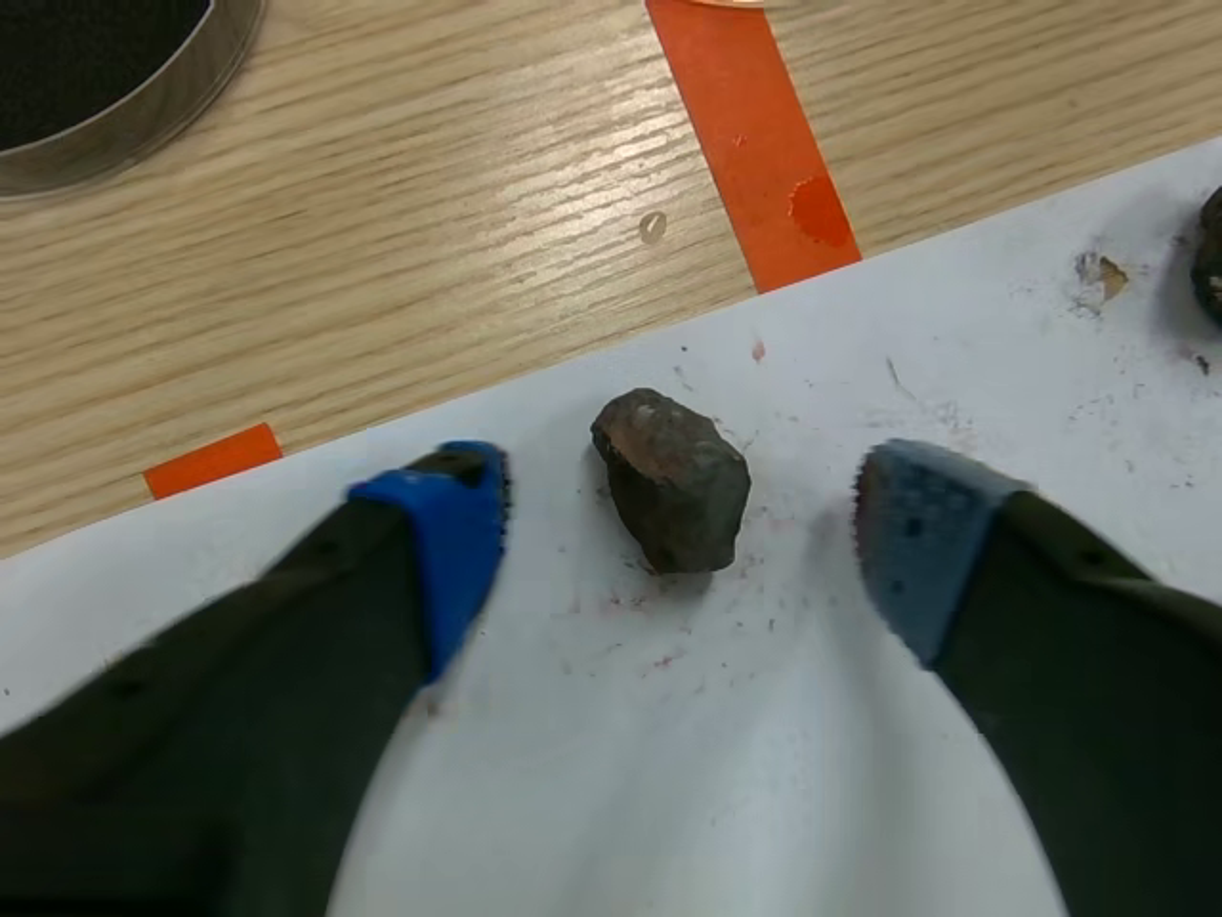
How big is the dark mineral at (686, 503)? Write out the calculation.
Real span ≈ 2.9 cm
Opposite edges: (647, 388), (710, 571)
Span in the image = sqrt((710 - 647)^2 + (571 - 388)^2) = 194 px
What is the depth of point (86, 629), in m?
0.111
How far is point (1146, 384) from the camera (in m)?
0.134
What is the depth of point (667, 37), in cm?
13.0
